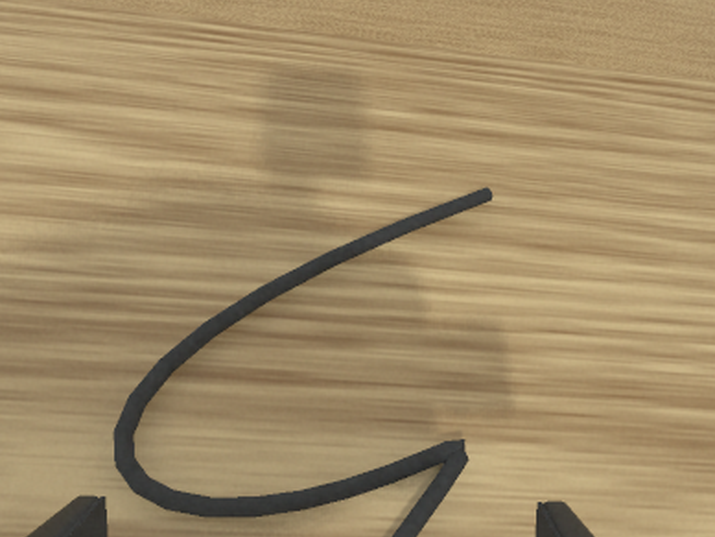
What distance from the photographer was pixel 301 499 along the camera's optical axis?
188mm

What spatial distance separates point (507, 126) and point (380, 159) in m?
0.061

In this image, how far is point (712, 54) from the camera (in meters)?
1.777

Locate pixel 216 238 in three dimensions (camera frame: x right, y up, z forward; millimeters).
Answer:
(-48, 10, 249)

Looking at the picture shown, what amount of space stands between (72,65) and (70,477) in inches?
6.90

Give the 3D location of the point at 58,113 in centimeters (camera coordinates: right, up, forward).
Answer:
(-11.1, 5.7, 27.9)

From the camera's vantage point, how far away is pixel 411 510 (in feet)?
0.626

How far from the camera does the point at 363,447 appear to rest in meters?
0.205

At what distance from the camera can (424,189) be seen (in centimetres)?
27.6

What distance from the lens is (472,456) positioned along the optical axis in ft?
0.680

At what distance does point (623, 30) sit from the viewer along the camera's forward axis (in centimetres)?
179.4

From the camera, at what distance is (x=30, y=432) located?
0.198 m

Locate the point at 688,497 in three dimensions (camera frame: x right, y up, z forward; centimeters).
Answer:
(9.9, -6.9, 20.6)

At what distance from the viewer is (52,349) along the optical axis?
0.215 m
